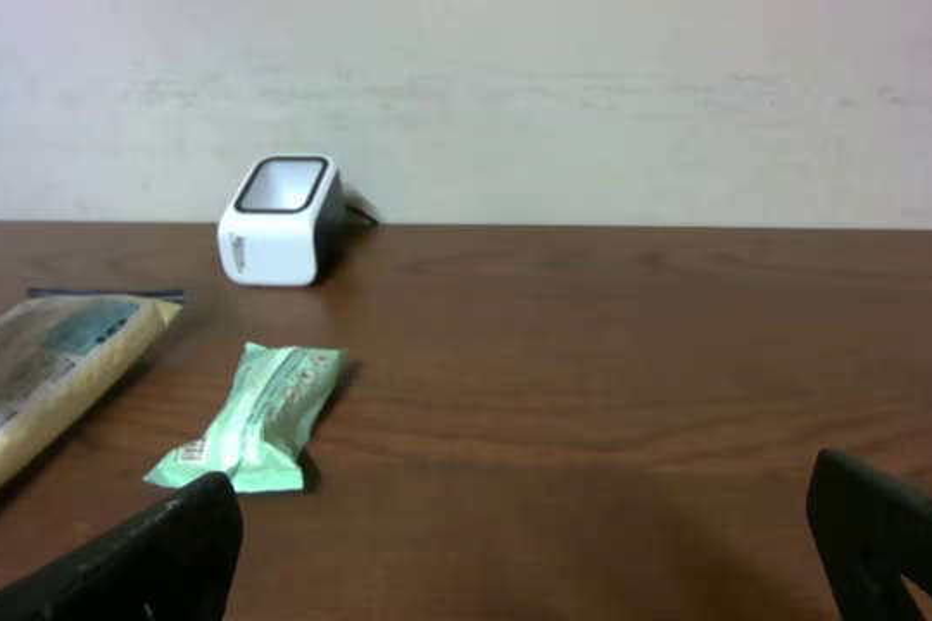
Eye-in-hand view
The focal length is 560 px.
If I poke the packet at (52, 354) on its right side, will it slide toward the centre of the photo?
A: yes
B: no
B: no
Reading this photo left to right like a line of text, which comes first, the pale green pouch or the packet at (52, 354)?
A: the pale green pouch
B: the packet
B: the packet
If you faced the camera, which of your ears, left or right, would be farther from the pale green pouch?
A: left
B: right
A: left
